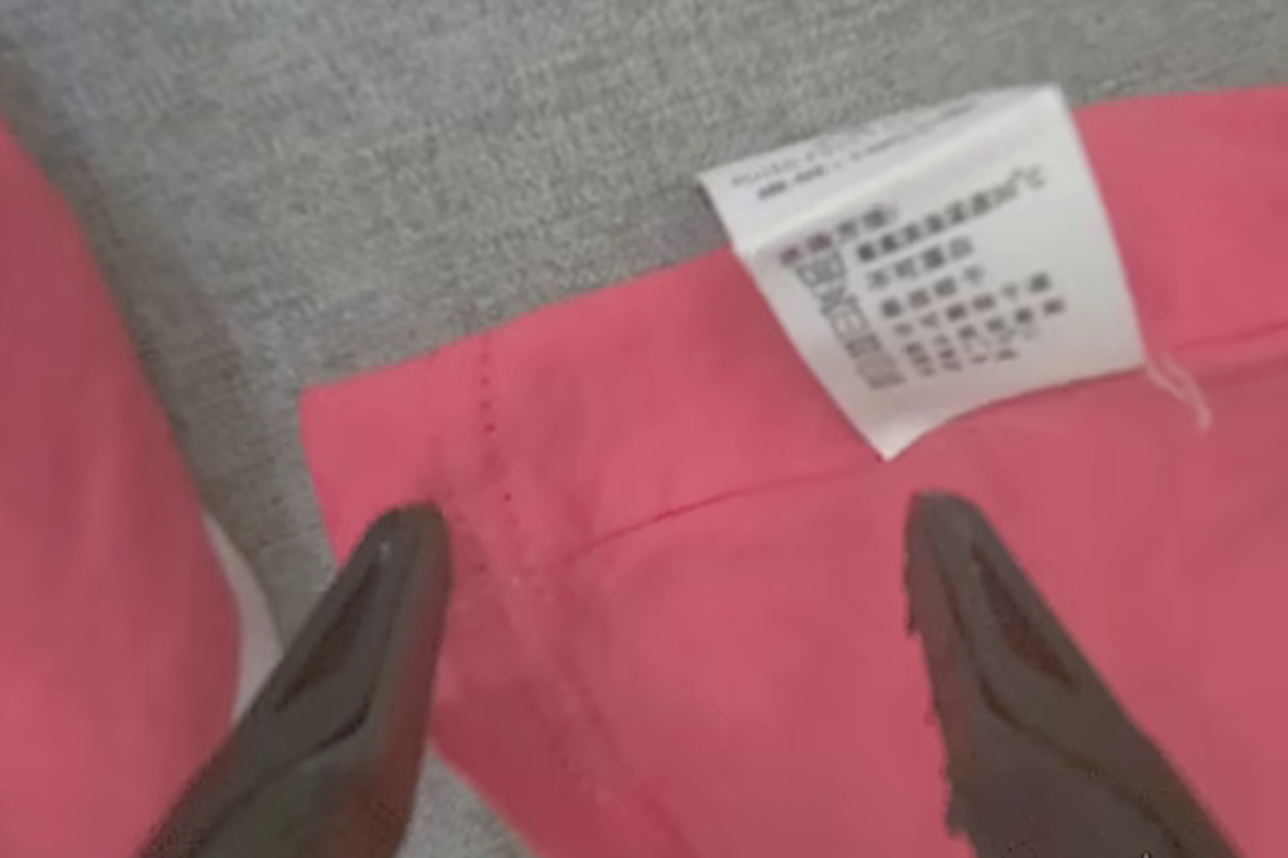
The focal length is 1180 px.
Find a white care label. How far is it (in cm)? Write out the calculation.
Location: (914, 227)
Edges: (780, 320), (1102, 208)
Span in pixels = sqrt((1102 - 780)**2 + (320 - 208)**2) = 341 px
Actual span ~ 2.5 cm
Distance from the camera = focal length * actual span / span in pixels = 1180 * 2.5 / 341 = 8.7 cm
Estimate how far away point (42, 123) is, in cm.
10.8
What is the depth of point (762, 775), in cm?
12.2
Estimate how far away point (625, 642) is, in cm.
11.8
